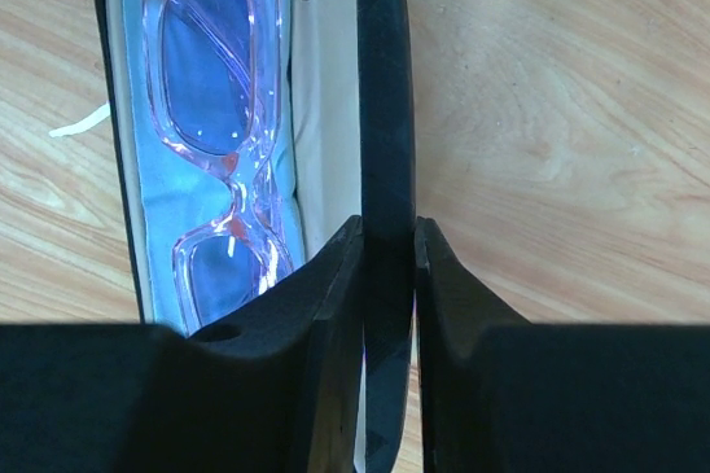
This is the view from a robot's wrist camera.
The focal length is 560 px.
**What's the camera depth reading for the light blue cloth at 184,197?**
The depth at the light blue cloth at 184,197 is 16cm.

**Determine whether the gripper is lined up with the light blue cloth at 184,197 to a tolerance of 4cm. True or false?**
False

